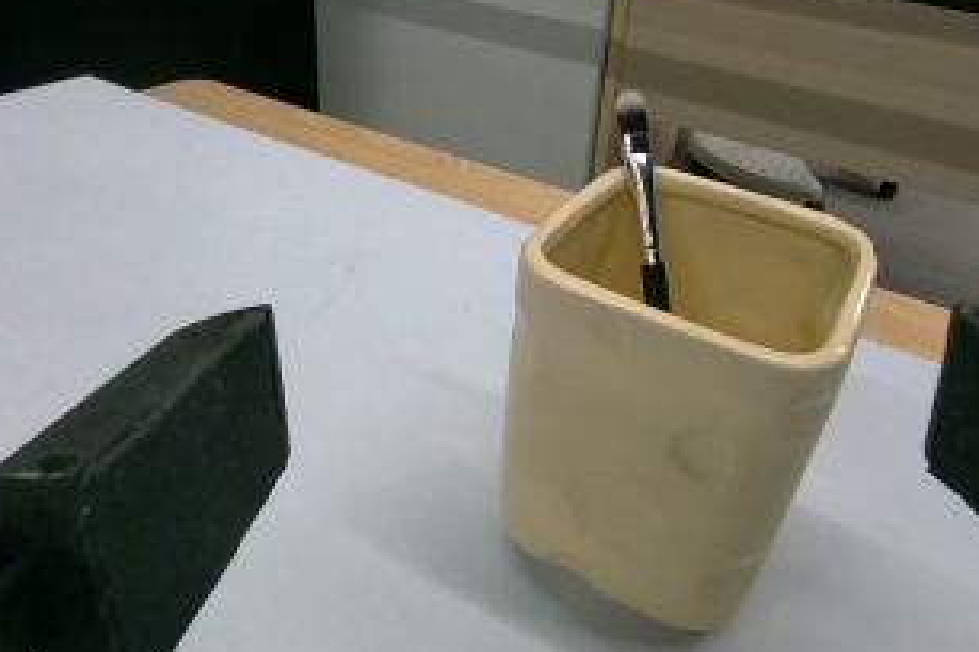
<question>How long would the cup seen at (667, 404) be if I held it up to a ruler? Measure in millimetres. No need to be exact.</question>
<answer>around 125 mm</answer>
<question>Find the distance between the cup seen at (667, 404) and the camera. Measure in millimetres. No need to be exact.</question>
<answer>around 160 mm</answer>
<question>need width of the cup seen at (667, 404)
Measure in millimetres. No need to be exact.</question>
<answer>around 77 mm</answer>
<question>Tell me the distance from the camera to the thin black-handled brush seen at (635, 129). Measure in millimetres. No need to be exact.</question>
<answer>around 211 mm</answer>
